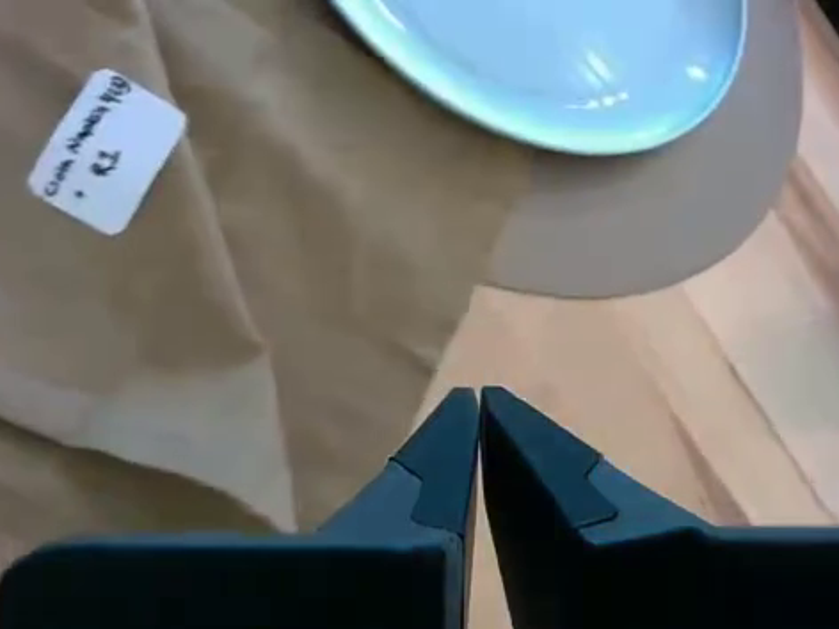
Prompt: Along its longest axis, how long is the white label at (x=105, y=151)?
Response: Roughly 5.6 cm.

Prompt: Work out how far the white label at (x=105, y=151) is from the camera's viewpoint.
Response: Roughly 20.9 cm.

